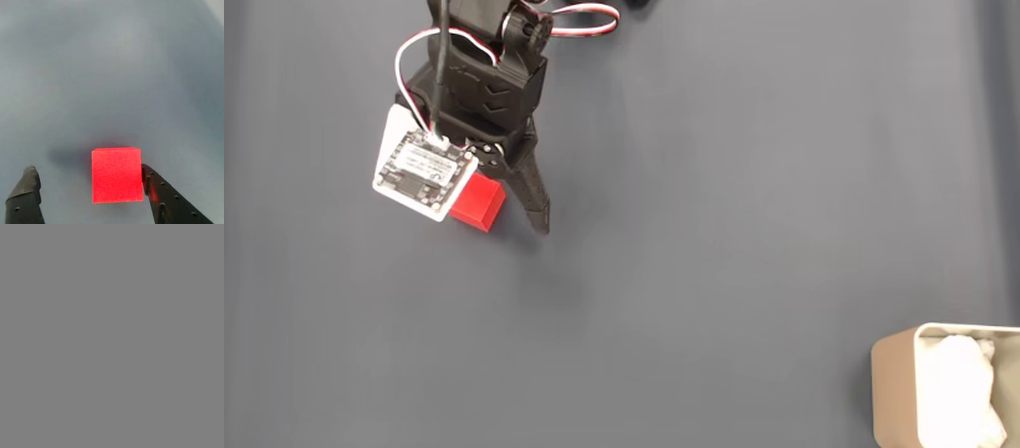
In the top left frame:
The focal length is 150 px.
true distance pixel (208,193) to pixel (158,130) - 2.8 inches.
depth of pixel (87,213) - 5.2 inches.
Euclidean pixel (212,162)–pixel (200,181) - 0.8 inches.
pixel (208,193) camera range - 5.3 inches.
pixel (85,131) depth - 5.7 inches.
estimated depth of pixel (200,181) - 5.4 inches.
